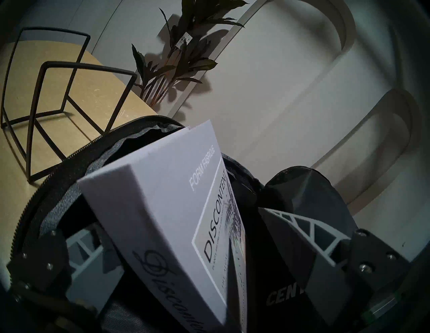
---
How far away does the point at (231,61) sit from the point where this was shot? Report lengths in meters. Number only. 1.40
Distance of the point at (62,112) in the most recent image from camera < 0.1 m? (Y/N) N
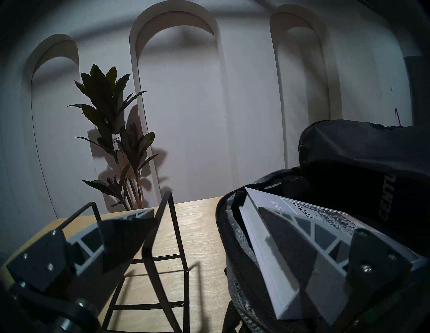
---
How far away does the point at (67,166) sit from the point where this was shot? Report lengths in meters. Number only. 1.47
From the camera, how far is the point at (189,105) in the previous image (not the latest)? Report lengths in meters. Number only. 1.61
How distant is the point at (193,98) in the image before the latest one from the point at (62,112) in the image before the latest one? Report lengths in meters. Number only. 1.46
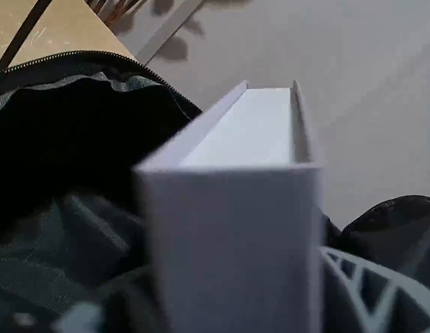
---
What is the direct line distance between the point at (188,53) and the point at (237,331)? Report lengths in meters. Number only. 1.69
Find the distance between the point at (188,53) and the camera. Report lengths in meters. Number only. 1.68
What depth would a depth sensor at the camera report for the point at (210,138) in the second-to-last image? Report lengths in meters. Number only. 1.65
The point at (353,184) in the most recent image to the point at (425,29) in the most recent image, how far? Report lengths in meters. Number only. 0.71
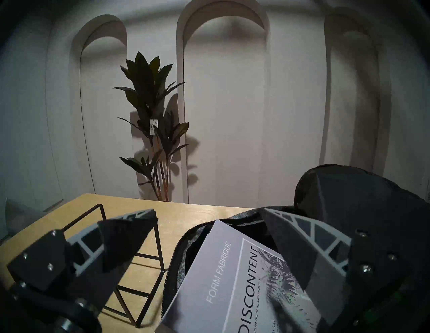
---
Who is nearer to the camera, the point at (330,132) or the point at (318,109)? point at (318,109)
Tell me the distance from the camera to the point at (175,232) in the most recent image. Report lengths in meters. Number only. 0.41
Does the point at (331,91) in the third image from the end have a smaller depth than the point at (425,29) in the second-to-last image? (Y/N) N
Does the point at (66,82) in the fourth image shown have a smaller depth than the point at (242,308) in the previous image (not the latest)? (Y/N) N
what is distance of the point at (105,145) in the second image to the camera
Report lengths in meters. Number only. 1.23
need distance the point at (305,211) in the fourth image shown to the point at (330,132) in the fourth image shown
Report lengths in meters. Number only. 1.67
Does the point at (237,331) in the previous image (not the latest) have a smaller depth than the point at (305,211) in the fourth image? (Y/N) Y
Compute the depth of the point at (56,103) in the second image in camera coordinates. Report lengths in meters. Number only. 1.34
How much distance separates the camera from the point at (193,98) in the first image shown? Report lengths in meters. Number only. 1.58
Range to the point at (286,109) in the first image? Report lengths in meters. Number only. 1.43
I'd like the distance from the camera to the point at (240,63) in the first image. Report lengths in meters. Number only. 1.39
